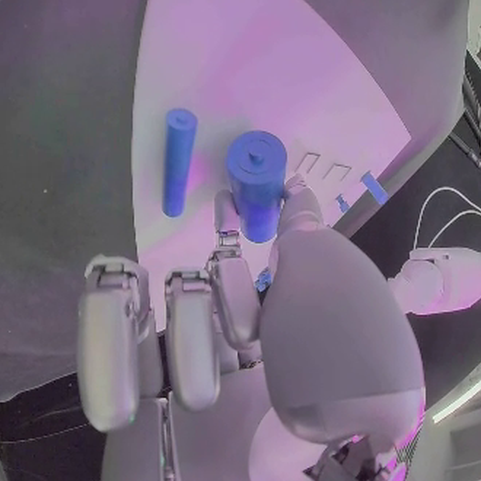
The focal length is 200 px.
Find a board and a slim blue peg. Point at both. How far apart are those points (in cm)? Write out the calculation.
Board: pixel (277, 63), depth ≈ 8.2 cm
Slim blue peg: pixel (177, 162), depth ≈ 8.0 cm
Difference across the image ≈ 6.4 cm
Depth difference = 8.2 - 8.0 = 0.2 cm
Straight-line distance = sqrt(difference across the image^2 + depth difference^2) = sqrt(6.4^2 + 0.2^2) = 6.4 cm
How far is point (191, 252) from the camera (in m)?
0.176
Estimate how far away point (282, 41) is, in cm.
7.4
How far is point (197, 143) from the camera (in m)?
0.095
